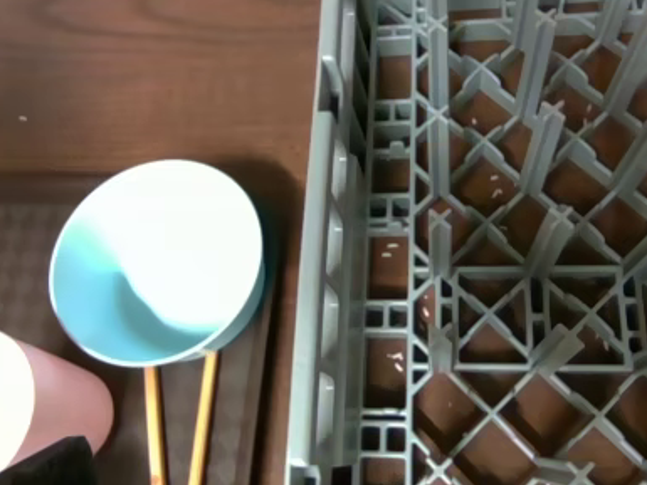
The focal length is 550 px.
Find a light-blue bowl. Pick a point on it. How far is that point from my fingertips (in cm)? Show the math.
Where the fingertips would meet: at (373, 480), depth ≈ 9.5 cm
Light-blue bowl: at (157, 259), depth ≈ 33.9 cm
Ahead = object depth − fingertip depth = 33.9 − 9.5 = 24.4 cm
Right of the fingertips ≈ -13.5 cm
Down from the fingertips ≈ -4.8 cm
Total distance = √(ahead² + right² + down²) = √(24.4² + (-13.5)² + (-4.8)²) = 28.3 cm
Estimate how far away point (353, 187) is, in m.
0.298
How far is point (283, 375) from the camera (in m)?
0.320
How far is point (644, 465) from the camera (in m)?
0.273
